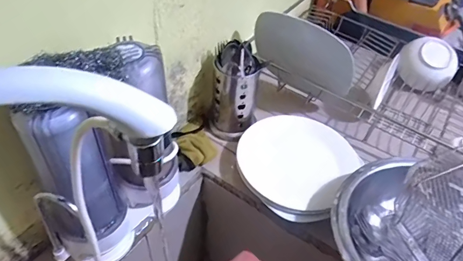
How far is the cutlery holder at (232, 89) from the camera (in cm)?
79.4
